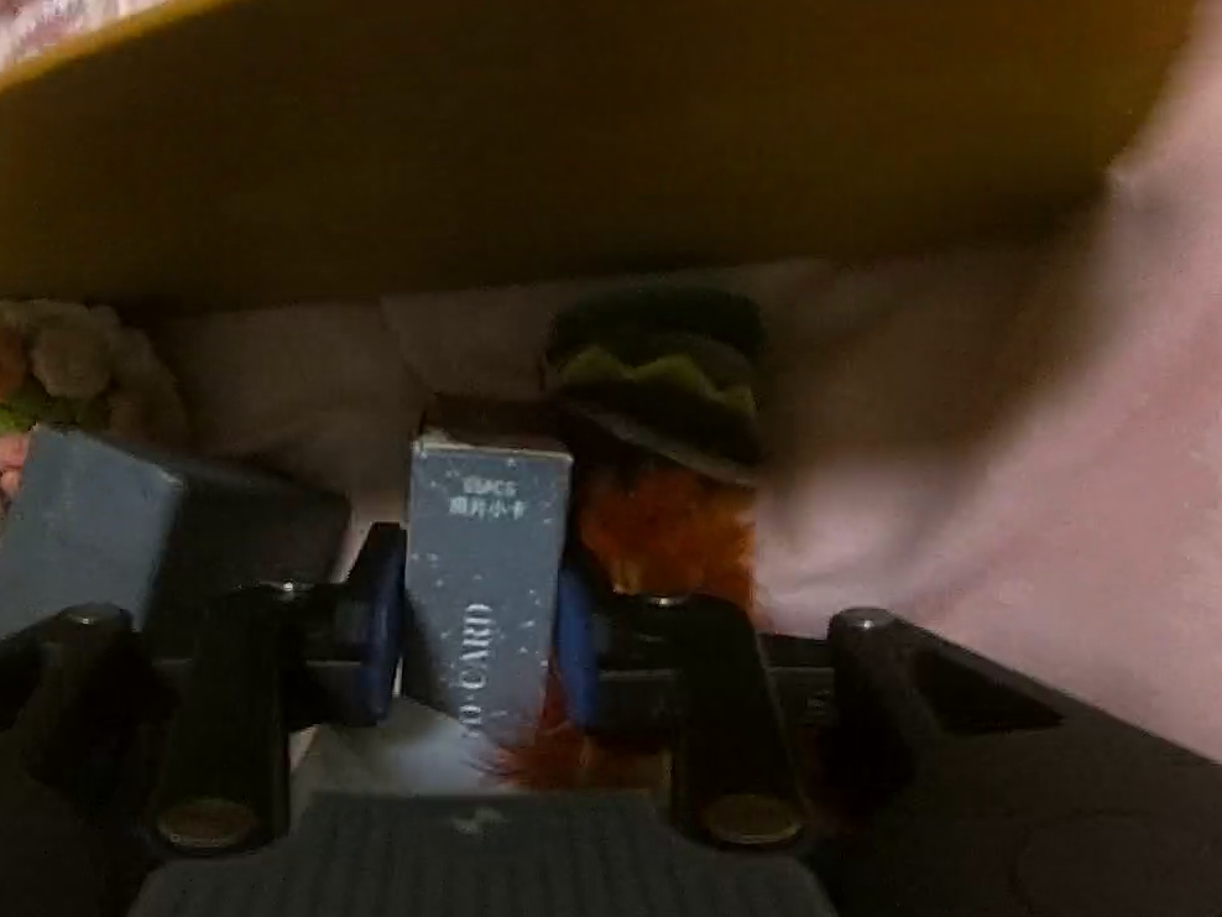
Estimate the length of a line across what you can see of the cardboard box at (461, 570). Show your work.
True size ~ 1.9 cm
Opposite edges: (406, 567), (556, 577)
Size in pixels = sqrt((556 - 406)**2 + (577 - 567)**2) = 150 px
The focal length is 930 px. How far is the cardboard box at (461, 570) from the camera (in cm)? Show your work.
Distance from the camera = focal length * true size / size in pixels = 930 * 1.9 / 150 = 11.8 cm
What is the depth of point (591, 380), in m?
0.15
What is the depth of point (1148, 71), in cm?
7.2
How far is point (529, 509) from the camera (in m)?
0.11
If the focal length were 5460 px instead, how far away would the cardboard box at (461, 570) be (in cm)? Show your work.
Distance from the camera = focal length * true size / size in pixels = 5460 * 1.9 / 150 = 69.2 cm
